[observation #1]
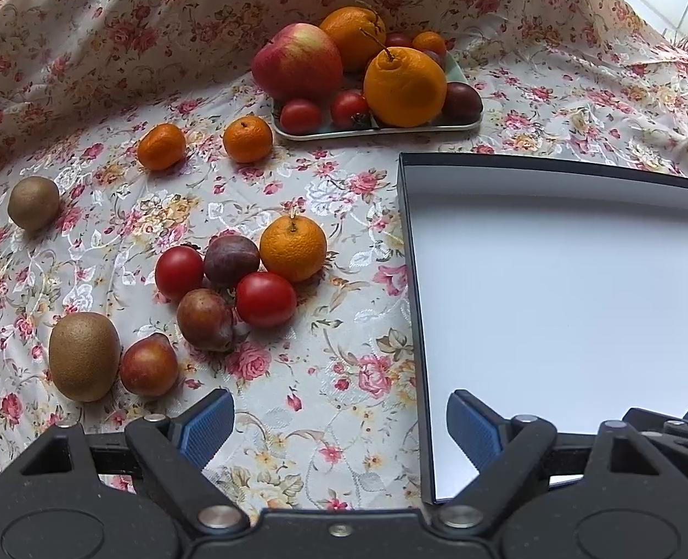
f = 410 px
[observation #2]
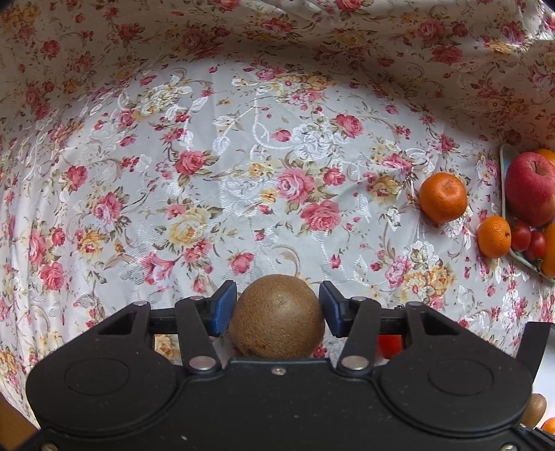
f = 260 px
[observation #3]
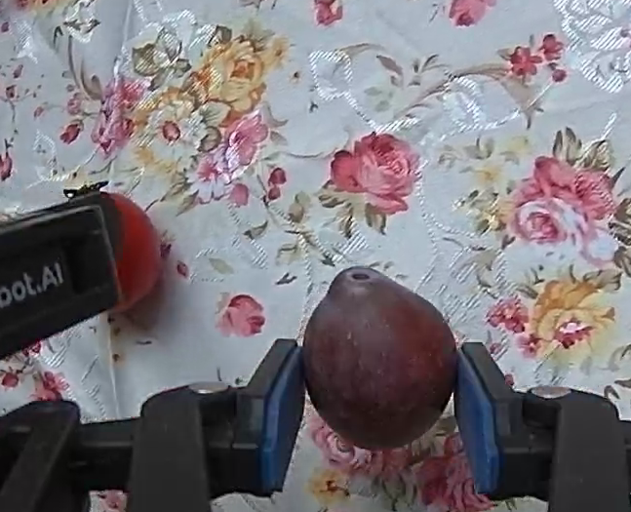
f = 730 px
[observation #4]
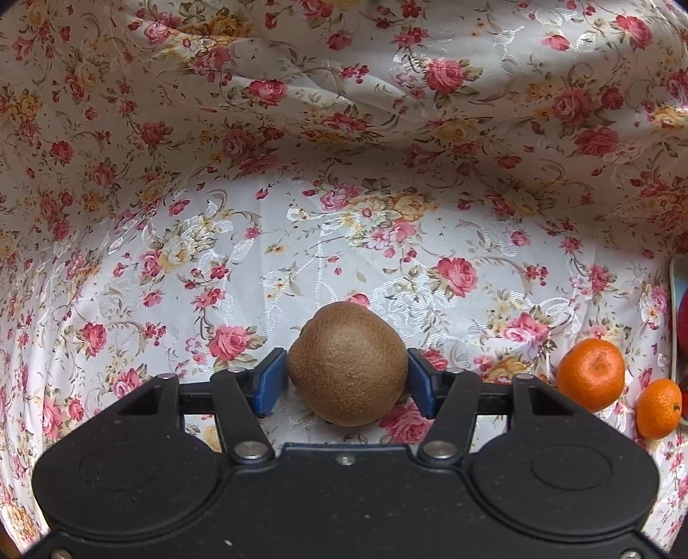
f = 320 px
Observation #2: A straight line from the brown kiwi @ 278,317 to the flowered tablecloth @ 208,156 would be 134 millimeters long.
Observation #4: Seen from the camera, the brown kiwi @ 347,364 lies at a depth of 124 millimeters.
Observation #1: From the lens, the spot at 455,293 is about 257 millimeters away.
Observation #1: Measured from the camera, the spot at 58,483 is 57 millimeters away.
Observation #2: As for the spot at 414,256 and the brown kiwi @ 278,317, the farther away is the spot at 414,256.
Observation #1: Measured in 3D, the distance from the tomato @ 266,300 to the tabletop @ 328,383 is 60 millimeters.
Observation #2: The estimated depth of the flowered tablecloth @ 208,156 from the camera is 190 millimeters.
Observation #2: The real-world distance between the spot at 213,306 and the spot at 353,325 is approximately 62 millimeters.
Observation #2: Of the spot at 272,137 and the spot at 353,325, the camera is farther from the spot at 272,137.
